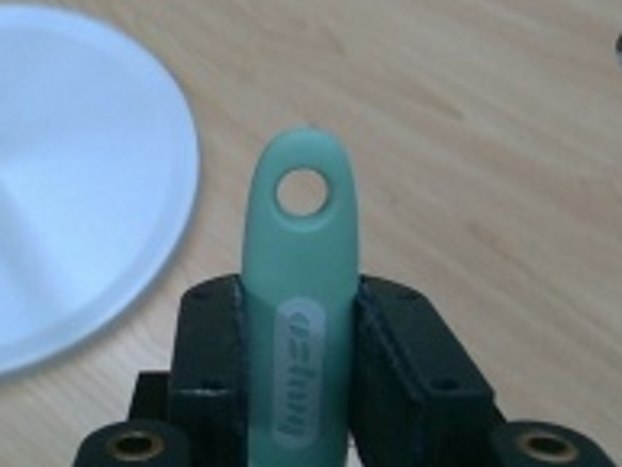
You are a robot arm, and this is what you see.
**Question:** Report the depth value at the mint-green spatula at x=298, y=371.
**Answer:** 0.104 m

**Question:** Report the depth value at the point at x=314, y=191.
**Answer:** 0.331 m

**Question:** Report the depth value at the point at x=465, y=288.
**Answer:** 0.312 m

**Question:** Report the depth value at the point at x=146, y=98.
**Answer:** 0.335 m

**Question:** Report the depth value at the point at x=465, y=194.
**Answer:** 0.337 m

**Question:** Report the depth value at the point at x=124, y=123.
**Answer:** 0.327 m

